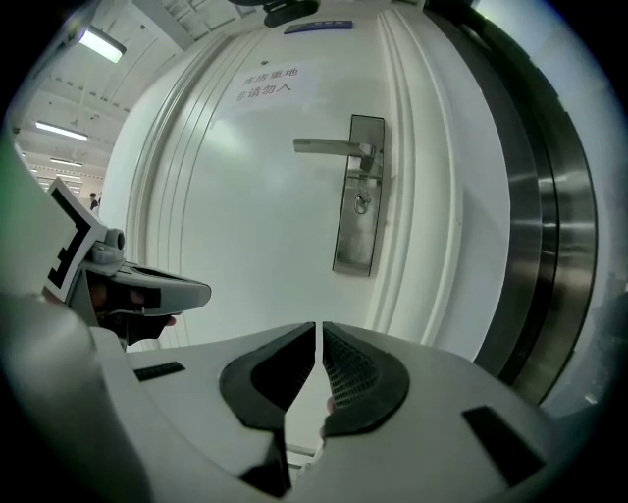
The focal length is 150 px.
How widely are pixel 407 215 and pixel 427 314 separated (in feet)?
0.55

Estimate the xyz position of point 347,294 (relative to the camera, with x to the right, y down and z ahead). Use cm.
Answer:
(5.8, 8.1, 26.9)

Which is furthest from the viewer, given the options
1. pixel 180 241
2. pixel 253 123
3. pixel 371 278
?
pixel 180 241

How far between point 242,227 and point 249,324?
224 millimetres

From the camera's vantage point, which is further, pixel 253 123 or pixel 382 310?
pixel 253 123

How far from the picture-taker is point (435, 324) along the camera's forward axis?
19.3cm

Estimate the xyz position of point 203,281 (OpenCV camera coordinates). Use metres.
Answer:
(-0.295, 0.079, 0.328)

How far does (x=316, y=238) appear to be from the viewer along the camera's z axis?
27.6 cm

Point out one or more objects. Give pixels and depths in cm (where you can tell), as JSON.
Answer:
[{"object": "paper notice", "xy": [267, 84]}, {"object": "long lock plate", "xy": [356, 195], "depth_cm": 25.1}]

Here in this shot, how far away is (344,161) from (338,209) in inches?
3.88

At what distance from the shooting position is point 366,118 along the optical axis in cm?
24.2

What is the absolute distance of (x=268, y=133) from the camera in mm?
283

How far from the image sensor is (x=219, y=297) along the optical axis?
320 millimetres

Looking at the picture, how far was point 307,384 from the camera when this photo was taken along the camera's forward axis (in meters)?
0.29

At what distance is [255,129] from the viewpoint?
0.29m

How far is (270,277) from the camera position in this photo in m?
0.29

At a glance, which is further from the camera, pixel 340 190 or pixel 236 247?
pixel 236 247

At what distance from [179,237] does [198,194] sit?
143mm
